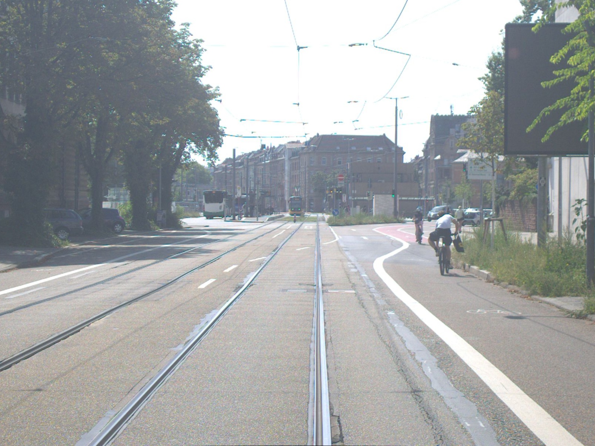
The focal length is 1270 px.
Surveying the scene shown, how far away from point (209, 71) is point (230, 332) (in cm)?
6373

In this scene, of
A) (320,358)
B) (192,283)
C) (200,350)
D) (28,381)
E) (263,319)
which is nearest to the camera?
(28,381)

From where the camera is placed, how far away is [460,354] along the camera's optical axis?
13.2 metres

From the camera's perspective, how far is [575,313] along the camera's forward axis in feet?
62.8

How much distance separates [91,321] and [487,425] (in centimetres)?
898

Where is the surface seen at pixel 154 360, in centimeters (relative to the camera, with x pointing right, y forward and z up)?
(-145, 1287, -138)

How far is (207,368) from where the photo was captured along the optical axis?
482 inches

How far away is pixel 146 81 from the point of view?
5383cm

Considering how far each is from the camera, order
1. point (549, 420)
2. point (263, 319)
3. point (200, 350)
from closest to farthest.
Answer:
point (549, 420), point (200, 350), point (263, 319)

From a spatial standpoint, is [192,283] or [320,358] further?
[192,283]

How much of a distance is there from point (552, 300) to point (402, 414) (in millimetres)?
13513

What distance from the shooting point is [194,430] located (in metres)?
8.84

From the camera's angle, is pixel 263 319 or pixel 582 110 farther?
pixel 582 110

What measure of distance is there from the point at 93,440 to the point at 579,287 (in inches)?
624

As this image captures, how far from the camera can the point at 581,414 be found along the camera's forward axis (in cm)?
975

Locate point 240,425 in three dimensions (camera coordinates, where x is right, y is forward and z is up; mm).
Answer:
(-409, 9085, -1431)

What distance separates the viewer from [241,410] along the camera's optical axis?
981 centimetres

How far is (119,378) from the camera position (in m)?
11.6

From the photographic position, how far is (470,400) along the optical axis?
33.7ft

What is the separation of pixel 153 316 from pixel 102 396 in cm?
736

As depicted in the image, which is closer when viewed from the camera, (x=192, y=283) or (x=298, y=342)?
(x=298, y=342)

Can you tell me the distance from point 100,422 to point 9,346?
5.00m

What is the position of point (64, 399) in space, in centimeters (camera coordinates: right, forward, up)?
(-187, 1024, -141)
